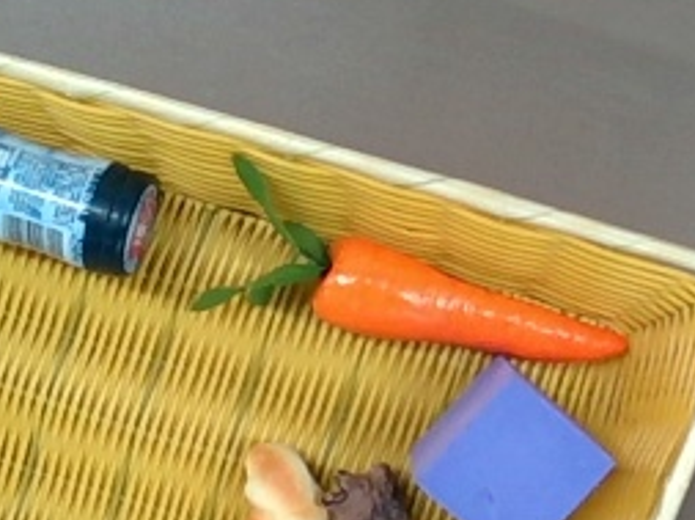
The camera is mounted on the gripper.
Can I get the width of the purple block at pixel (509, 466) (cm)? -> 6.7 centimetres
